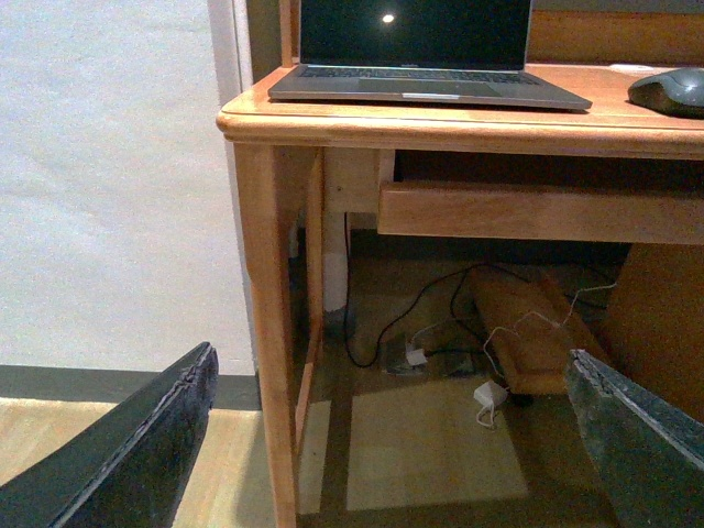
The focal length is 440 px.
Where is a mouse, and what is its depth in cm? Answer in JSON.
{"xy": [672, 91], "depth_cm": 39.7}
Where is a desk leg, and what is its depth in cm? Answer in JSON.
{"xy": [271, 331], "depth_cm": 50.5}
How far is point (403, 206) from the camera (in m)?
0.40
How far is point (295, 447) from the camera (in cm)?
65.2
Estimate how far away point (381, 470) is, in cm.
88.1
